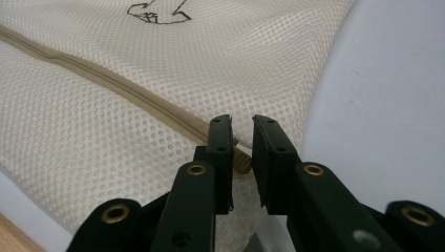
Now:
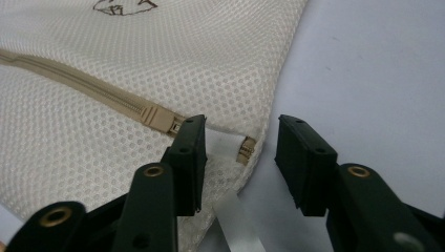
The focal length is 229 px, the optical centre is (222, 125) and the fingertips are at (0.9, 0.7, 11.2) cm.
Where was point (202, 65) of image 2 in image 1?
[241, 86]
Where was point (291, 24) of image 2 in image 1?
[322, 56]
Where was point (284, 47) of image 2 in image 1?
[316, 78]
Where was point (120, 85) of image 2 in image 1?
[161, 94]
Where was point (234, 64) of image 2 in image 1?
[272, 89]
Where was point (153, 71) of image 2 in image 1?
[195, 86]
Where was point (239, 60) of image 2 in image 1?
[277, 86]
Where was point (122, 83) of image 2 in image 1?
[164, 93]
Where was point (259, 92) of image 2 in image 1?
[295, 119]
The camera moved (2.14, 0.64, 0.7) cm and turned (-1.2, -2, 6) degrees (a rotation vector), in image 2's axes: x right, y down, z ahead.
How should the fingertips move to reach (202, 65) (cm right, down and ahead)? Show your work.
Same point in image 1: (241, 86)
Lens distortion: small
With the camera's turn undone = (241, 86) rotated by (1.2, 2, -6) degrees = (245, 79)
Parallax in x = 245 − 202 = 43 px
Pixels from centre = 245 − 222 = 23 px
Depth = (focal length × move right − pixels from centre × move ahead) / parallax = (229 × 2.14 − 23 × 0.7) / 43 = (490.06 − 16.1) / 43 = 473.96 / 43 = 11.0 cm
Right of the camera = (x − centre x) × depth / focal length = (202 − 222) × 11.0 / 229 = -1.0 cm
Down from the camera = (y − centre y) × depth / focal length = (65 − 125) × 11.0 / 229 = -2.9 cm
Offset = (right, down, depth) − fingertips = (-1.0, -2.9, 11.0) − (0.9, 0.7, 11.2) = (-1.9, -3.6, -0.2) cm
Between the fingers? no
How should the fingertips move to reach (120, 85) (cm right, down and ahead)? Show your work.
Same point in image 1: (161, 94)
Lens distortion: small
With the camera's turn undone = (161, 94) rotated by (1.2, 2, -6) degrees = (166, 96)
Parallax in x = 166 − 120 = 46 px
Pixels from centre = 166 − 222 = -56 px
Depth = (focal length × move right − pixels from centre × move ahead) / parallax = (229 × 2.14 − (-56) × 0.7) / 46 = (490.06 − (-39.2)) / 46 = 529.26 / 46 = 11.5 cm
Right of the camera = (x − centre x) × depth / focal length = (120 − 222) × 11.5 / 229 = -5.1 cm
Down from the camera = (y − centre y) × depth / focal length = (85 − 125) × 11.5 / 229 = -2.0 cm
Offset = (right, down, depth) − fingertips = (-5.1, -2.0, 11.5) − (0.9, 0.7, 11.2) = (-6.0, -2.7, 0.3) cm
Between the fingers? no
